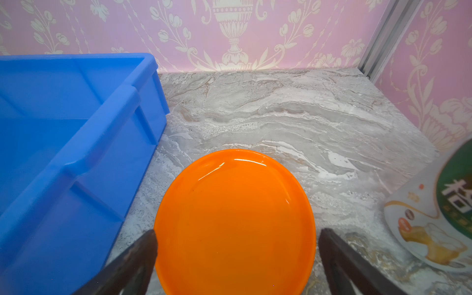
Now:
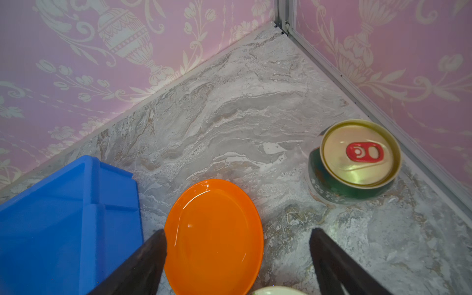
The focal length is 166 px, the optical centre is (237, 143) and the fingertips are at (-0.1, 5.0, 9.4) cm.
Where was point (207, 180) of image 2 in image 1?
[253, 151]
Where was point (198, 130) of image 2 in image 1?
[255, 110]
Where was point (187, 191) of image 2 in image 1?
[222, 151]
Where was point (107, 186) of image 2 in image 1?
[147, 95]
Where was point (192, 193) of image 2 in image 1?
[229, 155]
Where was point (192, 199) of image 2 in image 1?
[226, 161]
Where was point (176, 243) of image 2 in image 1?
[181, 203]
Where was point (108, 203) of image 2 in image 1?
[141, 106]
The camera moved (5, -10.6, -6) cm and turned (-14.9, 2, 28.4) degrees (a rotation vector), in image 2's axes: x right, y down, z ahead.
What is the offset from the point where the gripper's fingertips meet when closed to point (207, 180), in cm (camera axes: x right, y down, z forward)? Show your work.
Match in image 1: (253, 151)
Lens distortion: small
With the camera's turn undone = (253, 151) rotated by (14.9, -2, -28.4) degrees = (239, 102)
Shift in y = 102 - 180 = -78 px
Pixels from centre = 102 - 143 = -41 px
Depth = (focal length × move down - pixels from centre × move ahead) / shift = (166 × (-10.6) - (-41) × (-6)) / (-78) = (-1759.6 - 246) / (-78) = -2005.6 / (-78) = 25.7 cm
Right of the camera ≈ -4.6 cm
Down from the camera ≈ 5.3 cm
From the fingertips = (right, down, depth) - fingertips = (-4.6, 5.3, 25.7) - (-0.1, 5.0, 9.4) = (-4.5, 0.3, 16.3) cm
Between the fingers? no
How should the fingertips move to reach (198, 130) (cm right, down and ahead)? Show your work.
Match in image 1: (255, 110)
Lens distortion: small
With the camera's turn undone = (255, 110) rotated by (14.9, -2, -28.4) degrees = (220, 60)
Shift in y = 60 - 130 = -70 px
Pixels from centre = 60 - 143 = -83 px
Depth = (focal length × move down - pixels from centre × move ahead) / shift = (166 × (-10.6) - (-83) × (-6)) / (-70) = (-1759.6 - 498) / (-70) = -2257.6 / (-70) = 32.3 cm
Right of the camera = (x - centre x) × depth / focal length = (198 - 237) × 32.3 / 166 = -7.6 cm
Down from the camera = (y - centre y) × depth / focal length = (130 - 143) × 32.3 / 166 = -2.5 cm
From the fingertips = (right, down, depth) - fingertips = (-7.6, -2.5, 32.3) - (-0.1, 5.0, 9.4) = (-7.5, -7.5, 22.9) cm
Between the fingers? no
